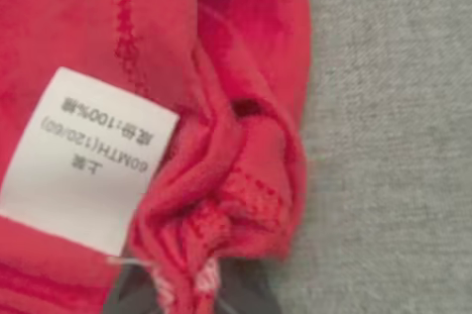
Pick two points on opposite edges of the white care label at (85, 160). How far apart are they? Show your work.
True size ~ 3.0 cm
Opposite edges: (55, 234), (117, 87)
Apparent size = sqrt((117 - 55)**2 + (234 - 87)**2) = 160 px
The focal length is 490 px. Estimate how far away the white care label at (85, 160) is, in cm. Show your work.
Depth = focal length * true size / apparent size = 490 * 3.0 / 160 = 9.2 cm
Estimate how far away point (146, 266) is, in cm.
8.2
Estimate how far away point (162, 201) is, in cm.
8.4
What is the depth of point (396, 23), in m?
0.112
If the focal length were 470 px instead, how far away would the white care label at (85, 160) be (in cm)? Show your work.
Depth = focal length * true size / apparent size = 470 * 3.0 / 160 = 8.8 cm
